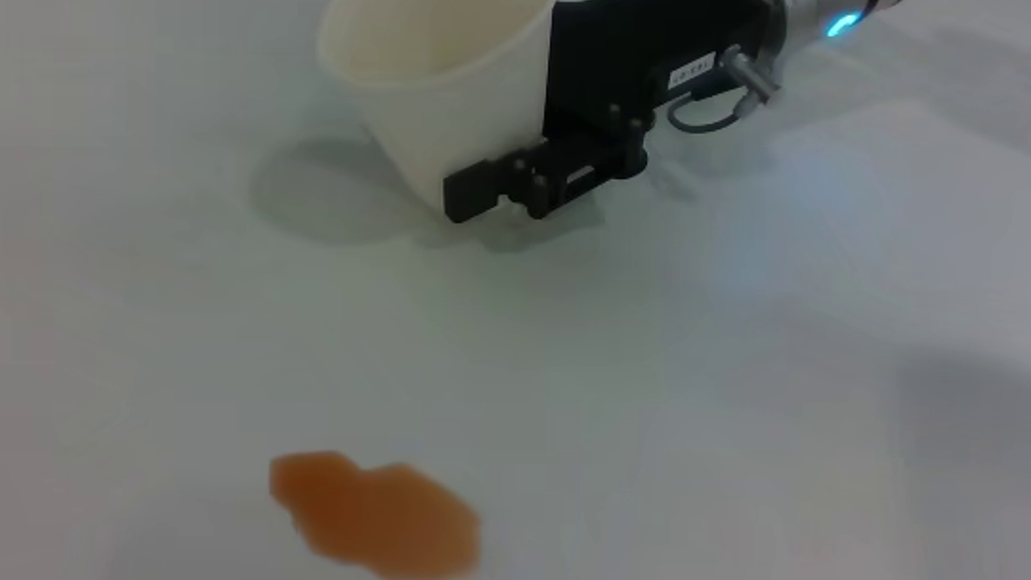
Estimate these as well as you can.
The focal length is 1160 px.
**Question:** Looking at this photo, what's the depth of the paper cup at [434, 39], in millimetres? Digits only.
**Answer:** 416

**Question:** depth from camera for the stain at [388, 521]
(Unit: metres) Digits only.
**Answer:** 0.317

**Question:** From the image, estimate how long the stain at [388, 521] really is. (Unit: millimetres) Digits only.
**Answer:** 55

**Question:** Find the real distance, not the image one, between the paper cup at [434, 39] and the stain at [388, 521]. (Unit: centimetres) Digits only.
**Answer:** 18.0

